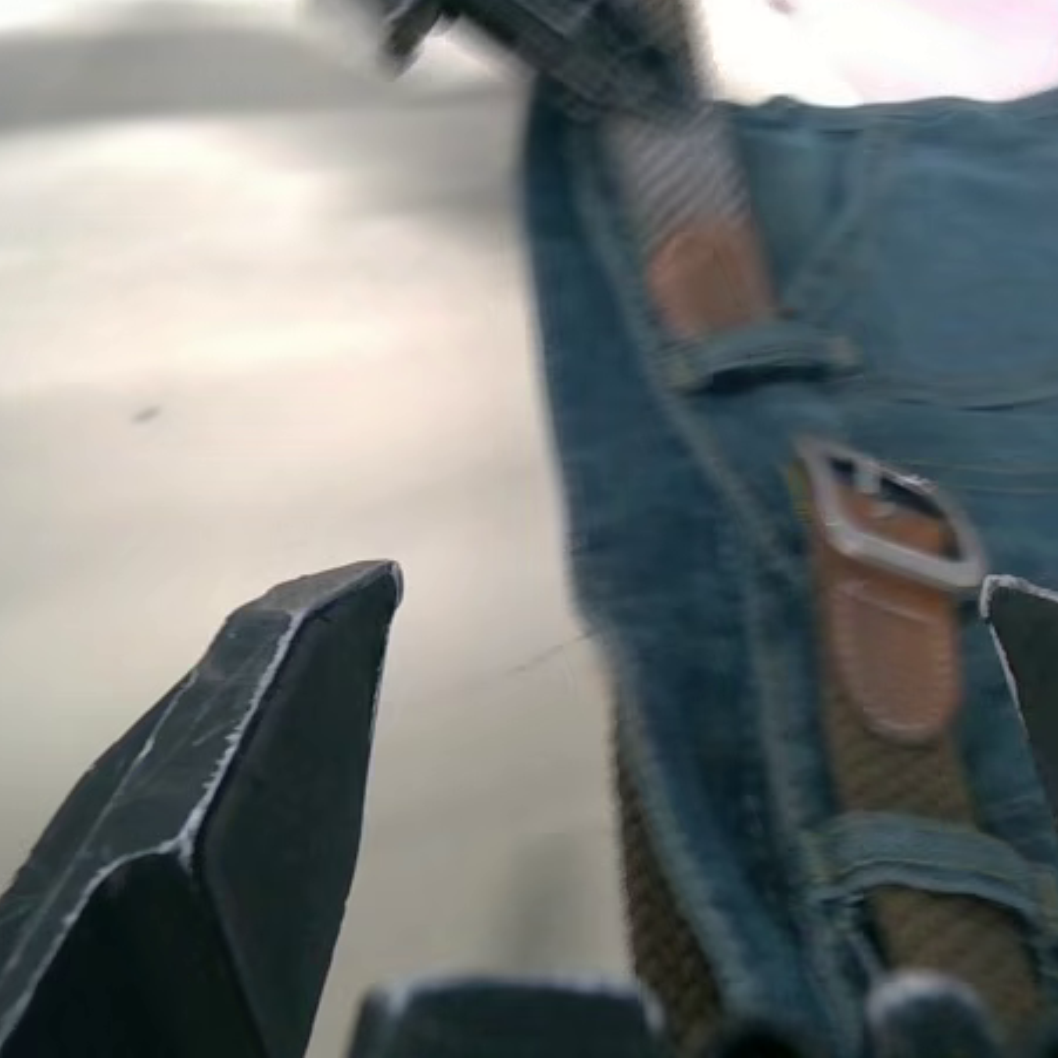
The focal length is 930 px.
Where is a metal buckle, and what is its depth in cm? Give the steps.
Position in the image: (833, 465)
Edges: (812, 490), (980, 549)
Size in the image = √((980 − 812)² + (549 − 490)²) = 178 px
Physical size ≈ 4.1 cm
Distance = focal length × physical size / size in the image = 930 × 4.1 / 178 = 21.4 cm
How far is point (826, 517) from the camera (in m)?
0.202
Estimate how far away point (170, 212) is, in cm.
25.6
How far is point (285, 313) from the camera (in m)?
0.240
